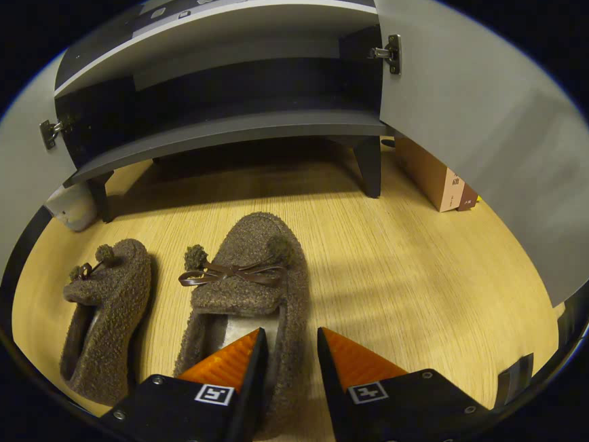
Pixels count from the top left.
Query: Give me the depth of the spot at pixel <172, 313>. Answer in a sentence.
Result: From the lens, the spot at pixel <172, 313> is about 168 millimeters away.
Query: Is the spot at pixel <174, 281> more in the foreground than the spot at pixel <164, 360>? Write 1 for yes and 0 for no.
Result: 0
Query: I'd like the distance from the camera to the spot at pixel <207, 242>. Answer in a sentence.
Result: The camera is separated from the spot at pixel <207, 242> by 241 millimeters.
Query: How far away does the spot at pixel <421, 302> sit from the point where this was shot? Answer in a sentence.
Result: The spot at pixel <421, 302> is at a depth of 174 millimeters.
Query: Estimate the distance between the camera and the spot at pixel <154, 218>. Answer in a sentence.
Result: The distance between the camera and the spot at pixel <154, 218> comes out to 281 millimeters.
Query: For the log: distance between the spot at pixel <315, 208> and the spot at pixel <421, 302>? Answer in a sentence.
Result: The 3D distance between the spot at pixel <315, 208> and the spot at pixel <421, 302> comes to 189 millimeters.
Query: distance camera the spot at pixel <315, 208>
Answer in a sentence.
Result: The distance between the camera and the spot at pixel <315, 208> comes out to 292 millimeters.
